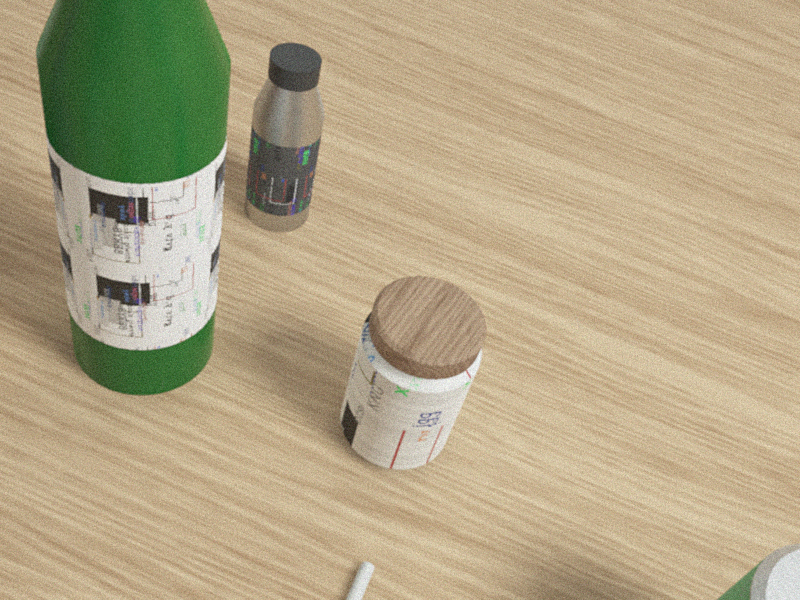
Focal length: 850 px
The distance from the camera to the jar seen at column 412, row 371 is 39.5 cm.
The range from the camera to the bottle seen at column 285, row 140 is 50.5 cm.
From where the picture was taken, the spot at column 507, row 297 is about 56.3 cm away.
